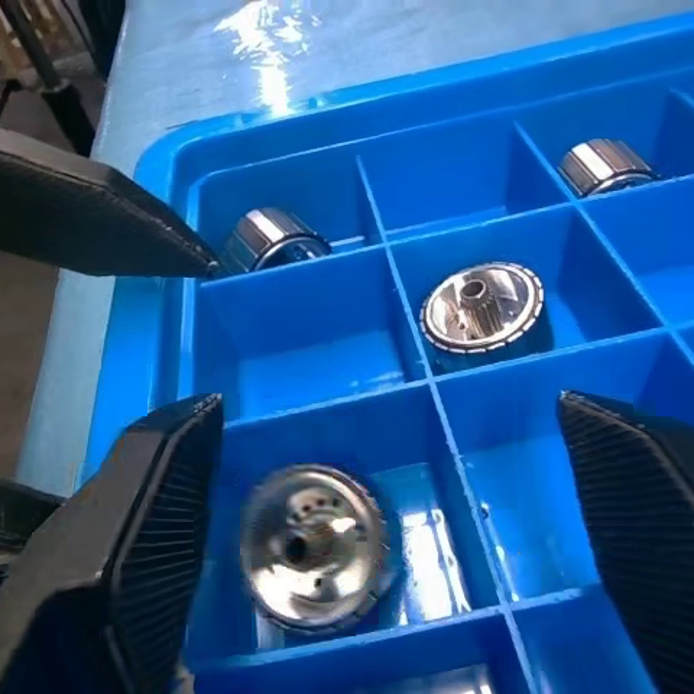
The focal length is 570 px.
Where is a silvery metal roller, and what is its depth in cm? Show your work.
Location: (269, 237)
Opposite edges: (225, 247), (309, 228)
Span in pixels = √((309 - 225)² + (247 - 228)²) = 86 px
Real span ≈ 2.8 cm
Distance from the camera = focal length × real span / span in pixels = 570 × 2.8 / 86 = 18.6 cm
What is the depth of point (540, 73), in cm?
18.2
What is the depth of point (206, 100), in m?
0.332
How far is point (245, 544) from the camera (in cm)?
12.8
